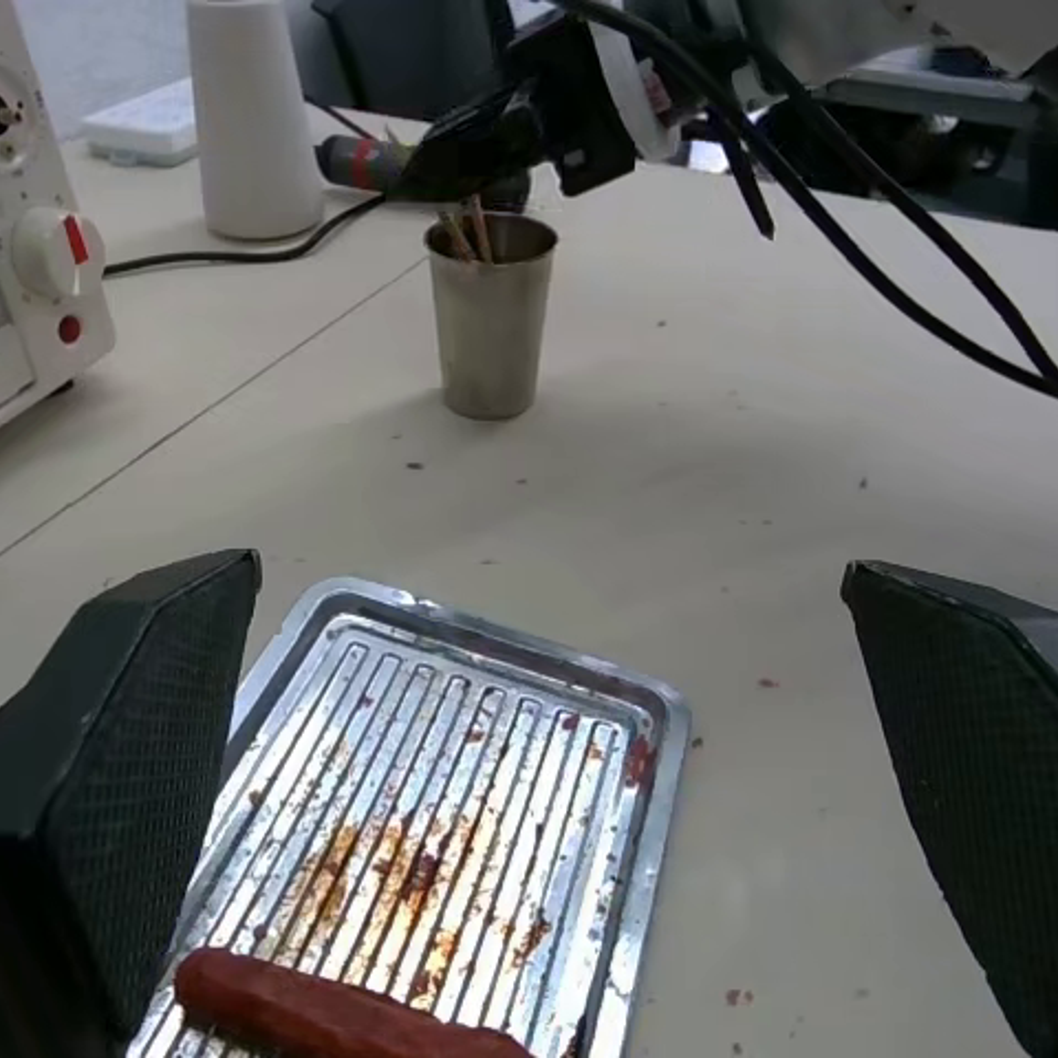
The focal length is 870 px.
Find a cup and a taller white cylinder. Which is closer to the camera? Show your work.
Cup: pixel (490, 307), depth ≈ 38.0 cm
Taller white cylinder: pixel (261, 186), depth ≈ 55.9 cm
Compare the depths: 38.0 < 55.9
Answer: cup
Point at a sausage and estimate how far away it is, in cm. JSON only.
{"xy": [265, 1003], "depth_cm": 21.1}
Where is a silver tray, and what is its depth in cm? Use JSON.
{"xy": [437, 836], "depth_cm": 25.4}
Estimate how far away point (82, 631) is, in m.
0.074
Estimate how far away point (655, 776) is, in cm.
27.1
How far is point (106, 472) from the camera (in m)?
0.395
